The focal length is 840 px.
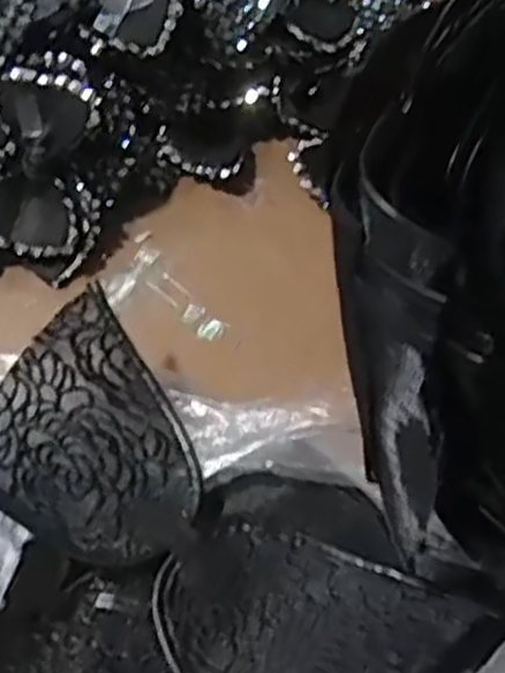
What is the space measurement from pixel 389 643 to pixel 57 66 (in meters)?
0.31

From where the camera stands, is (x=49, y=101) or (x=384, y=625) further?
(x=49, y=101)

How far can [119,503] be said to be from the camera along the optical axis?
34.6 centimetres

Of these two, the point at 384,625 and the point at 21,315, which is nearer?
the point at 384,625

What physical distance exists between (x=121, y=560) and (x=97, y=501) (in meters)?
0.03

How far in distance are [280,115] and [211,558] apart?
10.28 inches

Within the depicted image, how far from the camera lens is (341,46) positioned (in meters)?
0.48

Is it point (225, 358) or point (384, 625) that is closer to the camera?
point (384, 625)

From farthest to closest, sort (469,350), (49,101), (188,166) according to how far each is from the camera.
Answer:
(188,166) → (49,101) → (469,350)

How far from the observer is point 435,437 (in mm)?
267

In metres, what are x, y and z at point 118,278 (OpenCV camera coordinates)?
(-0.073, -0.032, 0.464)

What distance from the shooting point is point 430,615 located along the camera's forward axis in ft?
1.06

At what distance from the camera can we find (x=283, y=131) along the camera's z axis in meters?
0.50

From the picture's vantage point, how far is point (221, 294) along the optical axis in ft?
1.47

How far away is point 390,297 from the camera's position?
25.1cm

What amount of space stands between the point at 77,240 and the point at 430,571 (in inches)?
9.38

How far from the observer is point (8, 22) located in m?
0.42

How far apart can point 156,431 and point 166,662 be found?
90 millimetres

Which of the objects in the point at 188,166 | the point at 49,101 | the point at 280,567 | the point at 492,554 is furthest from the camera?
the point at 188,166

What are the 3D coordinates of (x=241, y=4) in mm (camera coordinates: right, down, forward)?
(-7, -188, 463)

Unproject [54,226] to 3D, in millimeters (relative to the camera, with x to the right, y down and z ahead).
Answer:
(-102, -57, 441)

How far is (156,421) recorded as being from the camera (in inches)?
14.42

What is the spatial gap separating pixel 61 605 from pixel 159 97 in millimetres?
276
